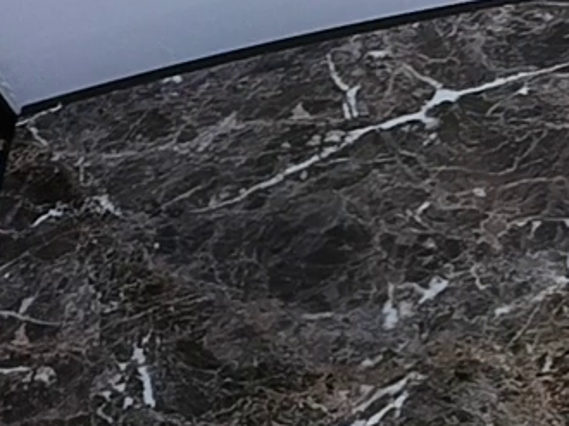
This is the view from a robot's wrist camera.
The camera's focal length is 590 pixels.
The range from the camera to pixel [492, 266] is 13.0 inches.
From the camera's viewpoint, the farther of pixel [471, 378] and pixel [47, 99] is pixel [47, 99].
Looking through the camera, pixel [18, 40] is about 18.4 inches away.
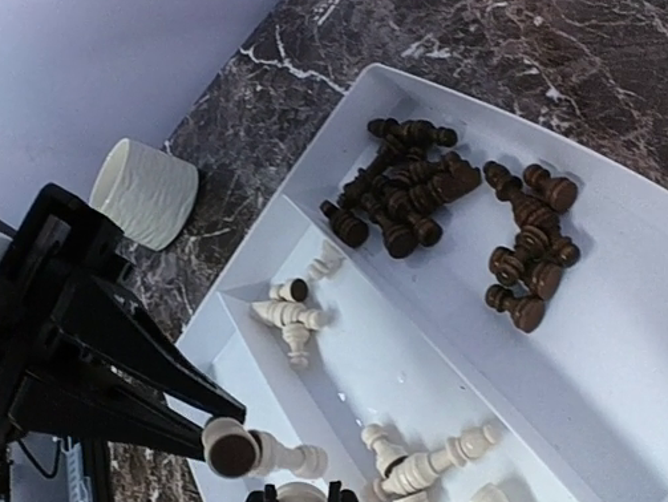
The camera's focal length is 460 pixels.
The range from the camera to pixel [606, 129] is 7.6 inches.
From the camera's viewpoint, the farther of pixel [654, 387] and pixel [541, 245] is pixel [541, 245].
Looking through the camera, pixel [319, 415] is about 9.5 inches away.
